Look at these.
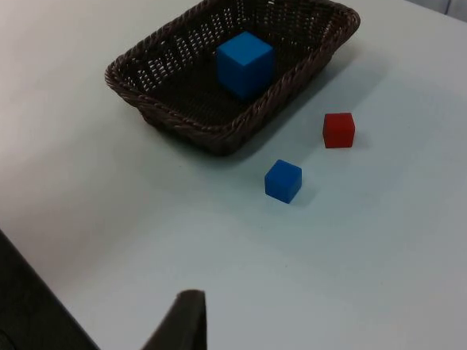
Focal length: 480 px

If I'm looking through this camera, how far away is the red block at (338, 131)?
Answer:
around 0.540 metres
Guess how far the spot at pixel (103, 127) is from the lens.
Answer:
around 0.595 metres
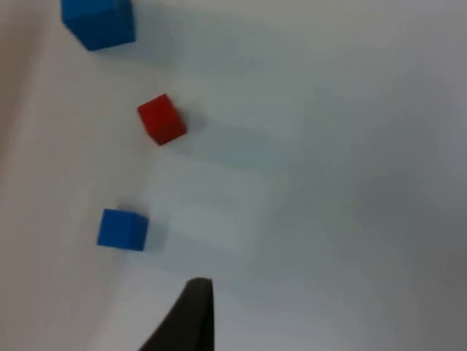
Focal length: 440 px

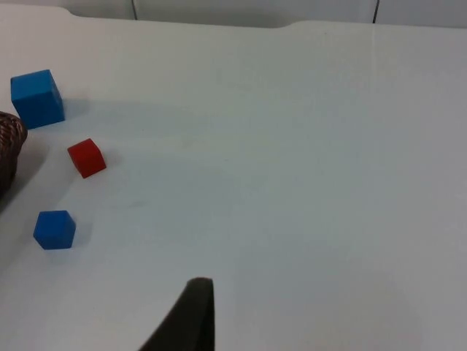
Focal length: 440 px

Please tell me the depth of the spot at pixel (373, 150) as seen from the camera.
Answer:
around 0.534 metres
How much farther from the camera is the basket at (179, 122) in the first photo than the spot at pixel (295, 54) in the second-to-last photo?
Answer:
0.095 metres
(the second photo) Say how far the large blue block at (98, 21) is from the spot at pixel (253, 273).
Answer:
around 0.261 metres
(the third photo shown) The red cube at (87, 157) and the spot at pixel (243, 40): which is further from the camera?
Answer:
the spot at pixel (243, 40)
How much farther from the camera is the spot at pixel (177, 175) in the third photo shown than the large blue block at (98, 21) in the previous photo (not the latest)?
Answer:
0.117 metres
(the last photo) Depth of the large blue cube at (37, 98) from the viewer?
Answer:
around 0.554 metres
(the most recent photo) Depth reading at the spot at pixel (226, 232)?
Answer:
around 0.464 metres
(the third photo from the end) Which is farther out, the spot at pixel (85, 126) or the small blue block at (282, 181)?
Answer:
the spot at pixel (85, 126)
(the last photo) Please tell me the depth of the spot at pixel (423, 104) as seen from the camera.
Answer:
around 0.585 metres
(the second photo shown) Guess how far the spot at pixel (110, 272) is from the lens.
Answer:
around 0.377 metres
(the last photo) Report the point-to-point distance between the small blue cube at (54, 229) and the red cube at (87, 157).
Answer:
around 0.100 metres
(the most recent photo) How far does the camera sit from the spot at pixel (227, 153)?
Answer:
around 0.541 metres
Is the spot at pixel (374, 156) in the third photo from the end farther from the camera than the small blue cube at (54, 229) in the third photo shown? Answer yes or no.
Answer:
yes
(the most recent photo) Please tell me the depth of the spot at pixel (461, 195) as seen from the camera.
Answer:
around 0.485 metres
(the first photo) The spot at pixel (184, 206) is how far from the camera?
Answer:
around 0.503 metres
